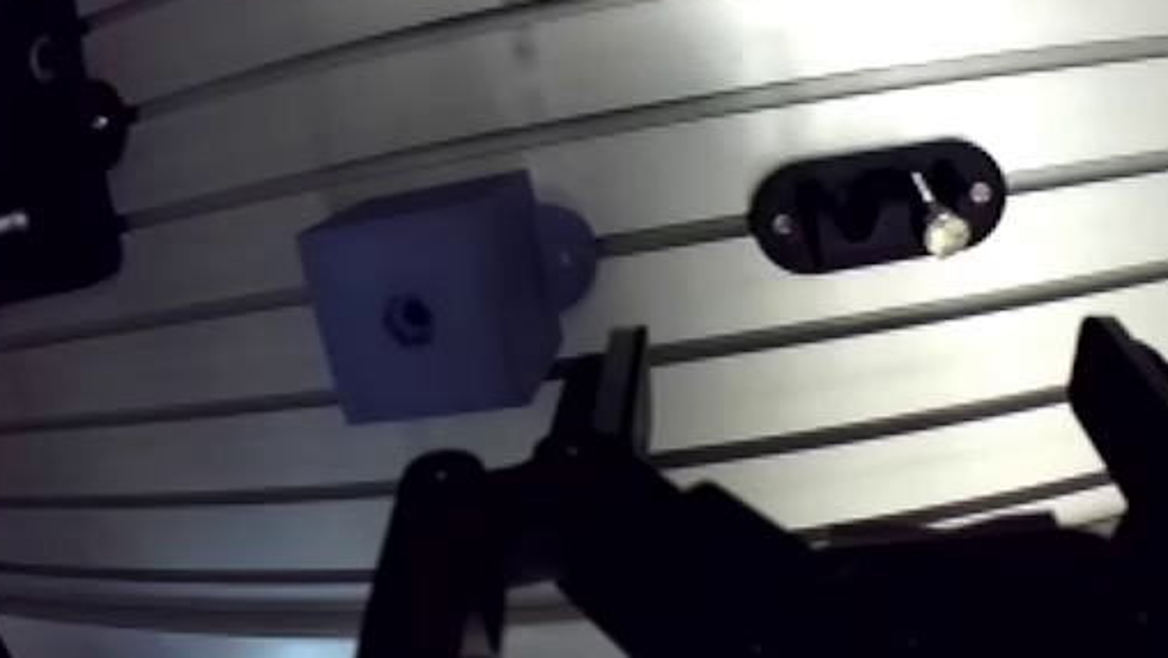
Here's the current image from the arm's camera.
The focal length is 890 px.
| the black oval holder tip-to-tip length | 0.106 meters |
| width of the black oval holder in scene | 0.045 meters |
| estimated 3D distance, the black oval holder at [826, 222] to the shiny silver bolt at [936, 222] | 0.051 meters |
